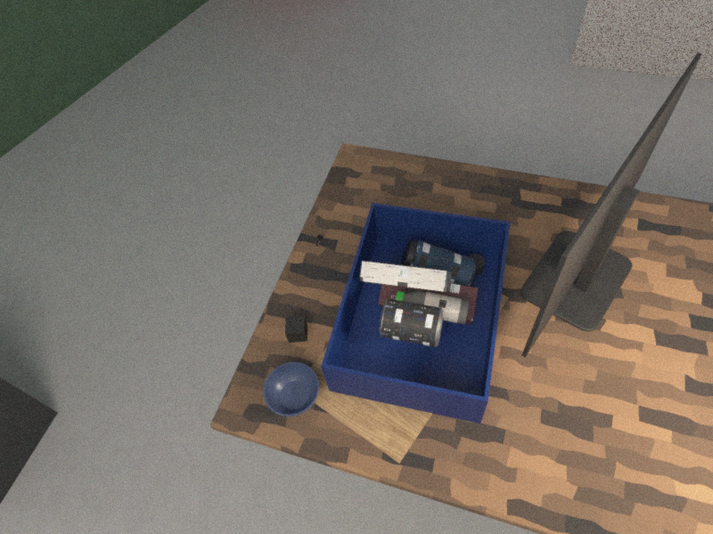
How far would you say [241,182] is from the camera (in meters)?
2.720

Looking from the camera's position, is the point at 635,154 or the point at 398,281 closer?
the point at 635,154

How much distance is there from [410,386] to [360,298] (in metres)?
0.292

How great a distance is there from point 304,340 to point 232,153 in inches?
77.01

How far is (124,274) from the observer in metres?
2.455

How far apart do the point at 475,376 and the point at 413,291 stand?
20.8 centimetres

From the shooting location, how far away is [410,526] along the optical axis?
1765mm

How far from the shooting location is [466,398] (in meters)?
0.922

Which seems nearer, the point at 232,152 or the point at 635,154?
the point at 635,154

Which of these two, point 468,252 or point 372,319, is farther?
point 468,252

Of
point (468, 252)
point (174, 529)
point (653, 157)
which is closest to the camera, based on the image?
point (468, 252)

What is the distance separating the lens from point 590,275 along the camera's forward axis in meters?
1.088

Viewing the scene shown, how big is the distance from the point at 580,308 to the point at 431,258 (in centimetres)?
33.2

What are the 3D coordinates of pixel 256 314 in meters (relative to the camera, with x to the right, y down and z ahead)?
(-0.427, 0.203, 2.274)

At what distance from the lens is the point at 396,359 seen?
1.095m

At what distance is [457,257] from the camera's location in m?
1.110

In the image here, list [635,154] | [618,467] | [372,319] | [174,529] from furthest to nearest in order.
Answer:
[174,529]
[372,319]
[618,467]
[635,154]

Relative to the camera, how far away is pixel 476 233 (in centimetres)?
117.0

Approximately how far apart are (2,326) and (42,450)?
2.178ft

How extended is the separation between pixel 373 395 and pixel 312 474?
1.003 meters

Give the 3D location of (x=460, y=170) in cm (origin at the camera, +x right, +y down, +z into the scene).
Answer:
(26.8, -25.0, 137.8)

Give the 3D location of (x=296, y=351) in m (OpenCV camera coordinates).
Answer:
(-0.127, 0.180, 1.127)

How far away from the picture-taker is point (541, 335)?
110.1cm
